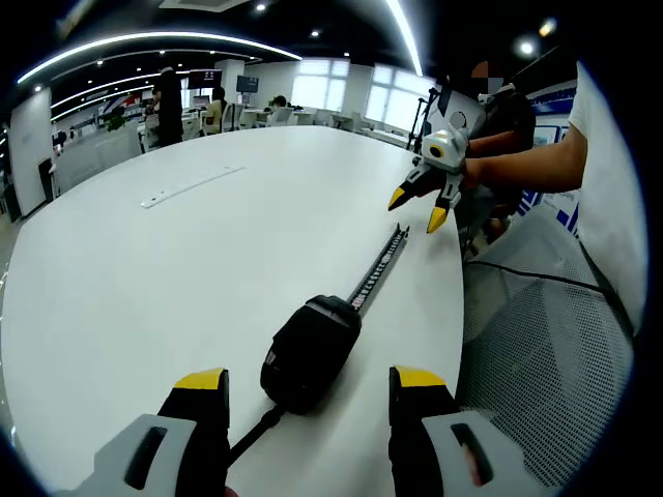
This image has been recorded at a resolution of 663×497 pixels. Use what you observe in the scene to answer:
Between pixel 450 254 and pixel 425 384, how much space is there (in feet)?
1.192

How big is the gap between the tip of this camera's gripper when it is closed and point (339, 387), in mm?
76

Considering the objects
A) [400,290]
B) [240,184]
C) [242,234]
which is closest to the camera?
[400,290]

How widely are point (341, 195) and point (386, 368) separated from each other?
15.00 inches

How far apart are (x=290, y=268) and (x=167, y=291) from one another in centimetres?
15.6

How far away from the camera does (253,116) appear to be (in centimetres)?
349.8

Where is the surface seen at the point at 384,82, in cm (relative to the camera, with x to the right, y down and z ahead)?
(156.0, -436.3, 383.6)

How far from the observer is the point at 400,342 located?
0.704ft

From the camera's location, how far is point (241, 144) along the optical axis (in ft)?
2.497

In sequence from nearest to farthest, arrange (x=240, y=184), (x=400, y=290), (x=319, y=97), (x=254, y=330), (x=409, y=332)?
1. (x=254, y=330)
2. (x=409, y=332)
3. (x=400, y=290)
4. (x=240, y=184)
5. (x=319, y=97)

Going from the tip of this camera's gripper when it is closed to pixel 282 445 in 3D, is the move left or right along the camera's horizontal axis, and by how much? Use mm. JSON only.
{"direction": "left", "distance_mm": 33}

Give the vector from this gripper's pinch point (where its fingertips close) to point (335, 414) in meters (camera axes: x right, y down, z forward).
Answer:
(0.008, 0.068, 0.034)

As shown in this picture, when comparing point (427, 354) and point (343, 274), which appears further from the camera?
point (343, 274)

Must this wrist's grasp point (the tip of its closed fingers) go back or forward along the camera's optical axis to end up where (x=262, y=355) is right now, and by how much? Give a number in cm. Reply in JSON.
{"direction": "forward", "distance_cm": 6.5}

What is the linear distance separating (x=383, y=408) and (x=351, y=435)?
3.9 centimetres

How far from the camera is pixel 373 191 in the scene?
54.0 cm

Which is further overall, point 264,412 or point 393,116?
point 393,116

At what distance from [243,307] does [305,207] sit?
0.794 feet

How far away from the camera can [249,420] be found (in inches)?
5.24

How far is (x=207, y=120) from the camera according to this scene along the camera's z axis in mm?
2387

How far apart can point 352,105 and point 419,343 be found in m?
5.930

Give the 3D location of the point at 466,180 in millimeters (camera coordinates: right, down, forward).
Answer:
(283, -158, 336)

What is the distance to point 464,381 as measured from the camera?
0.644ft

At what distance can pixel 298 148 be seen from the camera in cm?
79.5

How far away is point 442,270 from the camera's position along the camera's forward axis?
32.8cm

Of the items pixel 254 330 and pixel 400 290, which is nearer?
pixel 254 330

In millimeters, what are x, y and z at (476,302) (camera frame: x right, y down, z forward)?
(246, 65, 280)
